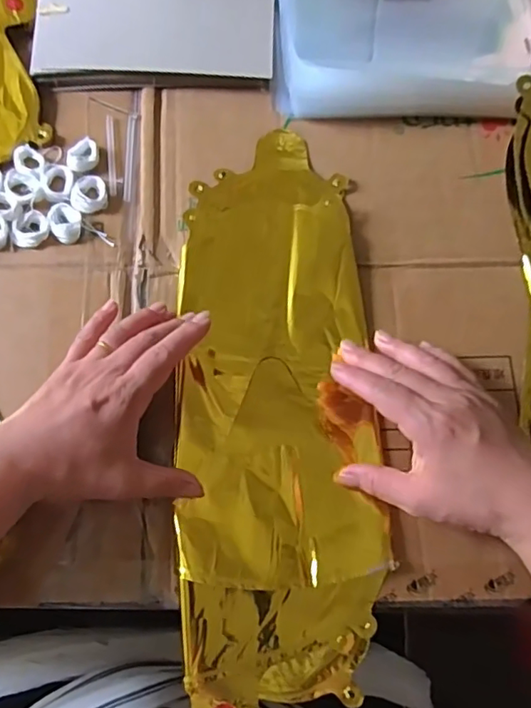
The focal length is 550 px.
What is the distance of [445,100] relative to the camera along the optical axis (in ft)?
1.642

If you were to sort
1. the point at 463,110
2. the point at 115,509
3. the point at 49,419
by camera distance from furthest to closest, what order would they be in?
the point at 463,110 → the point at 115,509 → the point at 49,419

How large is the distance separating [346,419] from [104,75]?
1.200 feet

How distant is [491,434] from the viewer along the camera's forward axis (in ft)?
1.100

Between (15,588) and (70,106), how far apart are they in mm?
399

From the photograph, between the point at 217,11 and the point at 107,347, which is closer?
the point at 107,347

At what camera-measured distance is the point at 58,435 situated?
317 millimetres

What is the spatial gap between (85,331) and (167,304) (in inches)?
2.61

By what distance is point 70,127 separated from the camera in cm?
48.3

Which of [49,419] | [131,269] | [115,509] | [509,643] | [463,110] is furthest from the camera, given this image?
[509,643]

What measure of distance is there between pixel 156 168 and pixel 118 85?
3.68 inches

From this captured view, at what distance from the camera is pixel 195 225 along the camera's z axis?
444 millimetres

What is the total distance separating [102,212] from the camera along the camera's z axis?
452mm

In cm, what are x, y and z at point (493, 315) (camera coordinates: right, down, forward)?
(16.9, -2.6, 44.5)

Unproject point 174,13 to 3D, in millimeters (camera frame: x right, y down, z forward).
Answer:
(-86, -302, 533)

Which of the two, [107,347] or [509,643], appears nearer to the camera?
[107,347]

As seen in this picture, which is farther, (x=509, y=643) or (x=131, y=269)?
(x=509, y=643)

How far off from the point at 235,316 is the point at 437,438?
0.170m

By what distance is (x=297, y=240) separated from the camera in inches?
17.57

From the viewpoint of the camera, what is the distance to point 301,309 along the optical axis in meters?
0.429

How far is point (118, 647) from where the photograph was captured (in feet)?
1.559

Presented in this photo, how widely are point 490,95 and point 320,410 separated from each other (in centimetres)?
29.5

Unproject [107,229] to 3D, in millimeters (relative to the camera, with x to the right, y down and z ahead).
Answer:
(-128, -97, 447)
